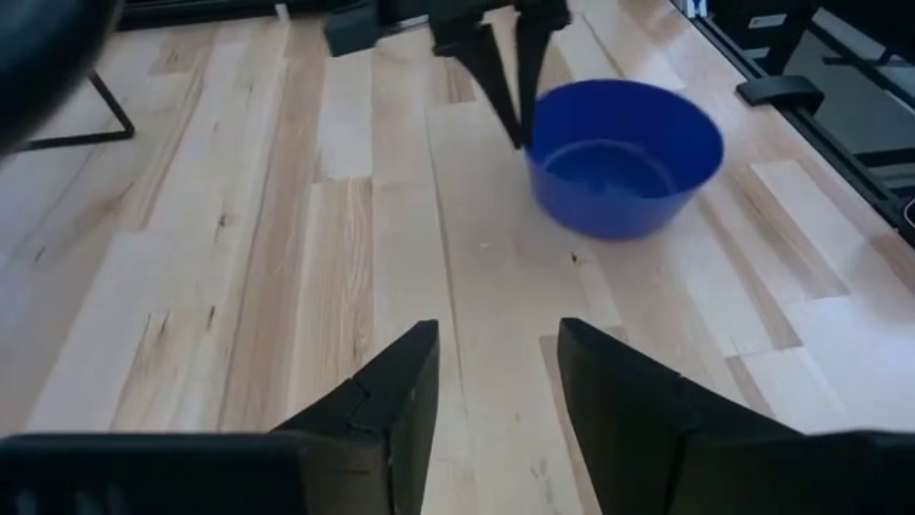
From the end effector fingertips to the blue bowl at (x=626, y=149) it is 273 mm.
